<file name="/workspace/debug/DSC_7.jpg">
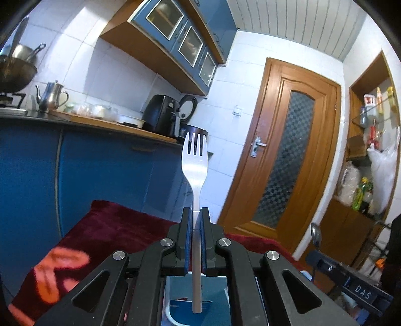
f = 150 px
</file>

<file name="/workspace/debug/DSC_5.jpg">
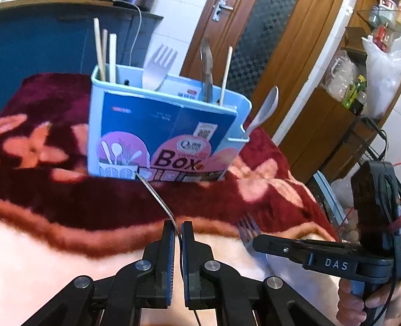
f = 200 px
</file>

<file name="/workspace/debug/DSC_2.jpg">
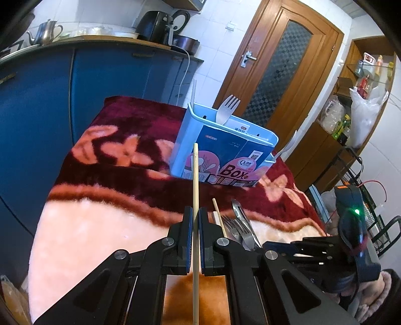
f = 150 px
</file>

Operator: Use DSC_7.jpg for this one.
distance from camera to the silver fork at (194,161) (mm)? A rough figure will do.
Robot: 143 millimetres
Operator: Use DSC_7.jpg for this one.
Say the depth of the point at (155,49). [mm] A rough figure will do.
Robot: 703 millimetres
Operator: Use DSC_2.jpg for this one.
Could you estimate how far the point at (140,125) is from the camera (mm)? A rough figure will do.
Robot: 332 millimetres
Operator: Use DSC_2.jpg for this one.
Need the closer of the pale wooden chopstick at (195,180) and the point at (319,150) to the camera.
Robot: The pale wooden chopstick at (195,180)
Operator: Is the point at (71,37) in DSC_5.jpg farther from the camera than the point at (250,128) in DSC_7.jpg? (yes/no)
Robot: No
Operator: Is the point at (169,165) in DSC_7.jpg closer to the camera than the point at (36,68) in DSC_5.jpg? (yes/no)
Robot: No
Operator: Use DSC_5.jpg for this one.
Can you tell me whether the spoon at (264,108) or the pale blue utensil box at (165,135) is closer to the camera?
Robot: The pale blue utensil box
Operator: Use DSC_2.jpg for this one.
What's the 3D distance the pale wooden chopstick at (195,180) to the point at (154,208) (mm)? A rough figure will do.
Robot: 91 millimetres
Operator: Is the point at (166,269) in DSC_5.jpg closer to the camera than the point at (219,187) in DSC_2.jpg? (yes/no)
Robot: Yes
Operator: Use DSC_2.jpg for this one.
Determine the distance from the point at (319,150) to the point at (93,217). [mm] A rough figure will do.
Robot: 1289 millimetres
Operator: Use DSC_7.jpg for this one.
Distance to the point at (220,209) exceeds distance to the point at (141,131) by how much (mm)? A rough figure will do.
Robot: 857 millimetres
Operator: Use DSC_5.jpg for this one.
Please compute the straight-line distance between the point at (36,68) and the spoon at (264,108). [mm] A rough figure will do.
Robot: 671 millimetres
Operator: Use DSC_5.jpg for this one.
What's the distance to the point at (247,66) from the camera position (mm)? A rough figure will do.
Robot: 1284 millimetres
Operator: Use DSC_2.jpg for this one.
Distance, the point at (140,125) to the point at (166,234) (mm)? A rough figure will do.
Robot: 258 millimetres
